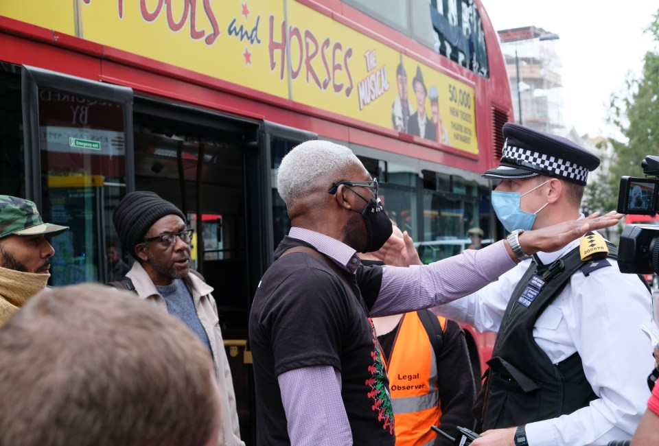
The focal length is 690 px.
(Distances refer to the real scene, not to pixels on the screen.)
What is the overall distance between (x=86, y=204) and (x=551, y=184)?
208 centimetres

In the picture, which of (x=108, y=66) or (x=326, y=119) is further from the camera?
(x=326, y=119)

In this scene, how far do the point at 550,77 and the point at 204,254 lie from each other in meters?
74.8

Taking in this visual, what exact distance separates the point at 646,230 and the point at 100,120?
2476mm

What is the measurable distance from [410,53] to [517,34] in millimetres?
61539

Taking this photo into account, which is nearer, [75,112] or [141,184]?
[75,112]

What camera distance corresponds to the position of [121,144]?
3.31 meters

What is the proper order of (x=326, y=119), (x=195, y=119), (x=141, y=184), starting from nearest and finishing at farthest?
(x=195, y=119) → (x=326, y=119) → (x=141, y=184)

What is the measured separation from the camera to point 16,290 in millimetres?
2453

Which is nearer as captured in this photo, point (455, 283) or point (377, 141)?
point (455, 283)

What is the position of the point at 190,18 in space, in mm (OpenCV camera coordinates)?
(-771, -1137, 3807)

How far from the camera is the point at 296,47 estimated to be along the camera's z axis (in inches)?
185

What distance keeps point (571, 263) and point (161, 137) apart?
3914 millimetres

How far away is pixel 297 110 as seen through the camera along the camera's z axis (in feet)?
15.4

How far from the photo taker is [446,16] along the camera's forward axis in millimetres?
7238

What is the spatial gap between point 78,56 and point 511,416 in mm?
2438

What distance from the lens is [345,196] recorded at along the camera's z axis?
203 centimetres

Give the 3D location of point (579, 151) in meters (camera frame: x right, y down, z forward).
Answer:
(0.91, -0.26, 2.50)

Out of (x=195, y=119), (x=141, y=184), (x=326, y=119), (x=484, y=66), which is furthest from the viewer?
(x=484, y=66)

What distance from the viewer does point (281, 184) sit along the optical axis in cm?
203

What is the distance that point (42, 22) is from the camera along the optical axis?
300 cm

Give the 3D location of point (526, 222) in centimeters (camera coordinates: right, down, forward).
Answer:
(74, 0, 258)

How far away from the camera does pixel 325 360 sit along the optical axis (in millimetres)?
1659
